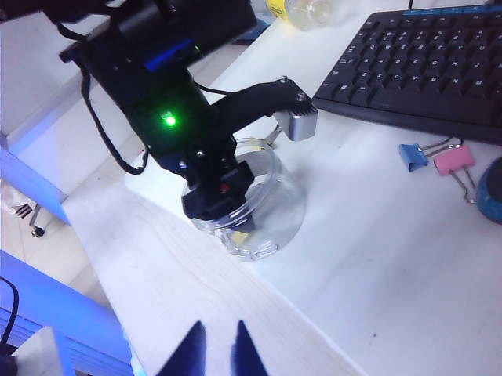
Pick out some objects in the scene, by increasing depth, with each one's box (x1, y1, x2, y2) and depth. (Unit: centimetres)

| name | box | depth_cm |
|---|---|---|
| pink binder clip | [434, 146, 476, 204] | 28.8 |
| blue binder clip | [399, 137, 464, 172] | 31.0 |
| black keyboard | [314, 5, 502, 145] | 33.0 |

